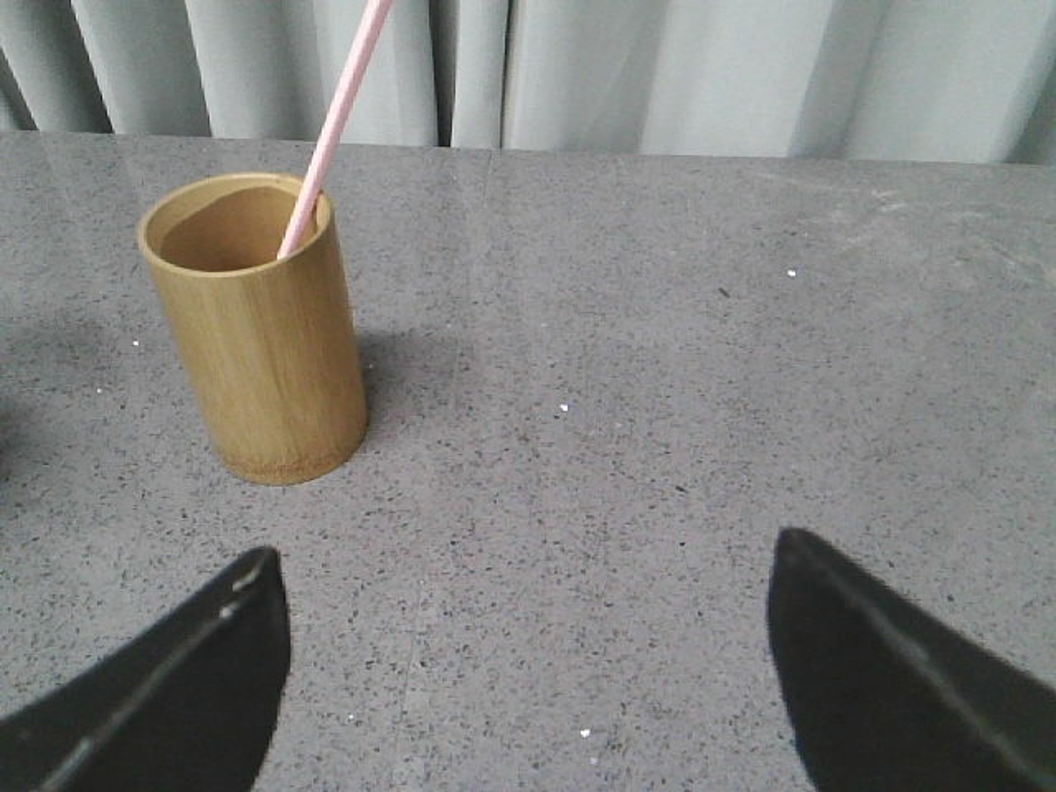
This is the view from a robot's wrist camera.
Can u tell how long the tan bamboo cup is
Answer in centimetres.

Tip to tip, the tan bamboo cup measures about 14.7 cm.

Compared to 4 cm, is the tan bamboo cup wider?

Yes.

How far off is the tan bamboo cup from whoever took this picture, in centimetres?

Measured from the camera, the tan bamboo cup is 33.3 cm away.

